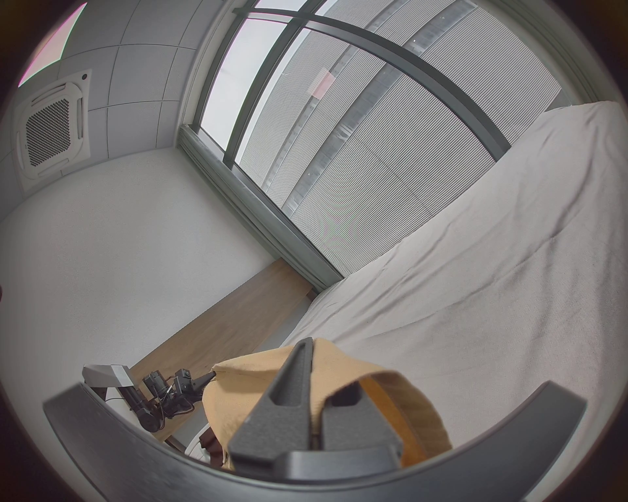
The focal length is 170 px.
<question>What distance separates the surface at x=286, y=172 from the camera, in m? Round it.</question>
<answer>1.30</answer>
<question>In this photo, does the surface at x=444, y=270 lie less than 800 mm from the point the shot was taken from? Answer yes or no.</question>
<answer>Yes.</answer>
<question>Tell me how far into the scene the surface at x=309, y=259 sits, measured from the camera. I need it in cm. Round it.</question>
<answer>135</answer>
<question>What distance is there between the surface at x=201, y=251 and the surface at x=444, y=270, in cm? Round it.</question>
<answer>148</answer>
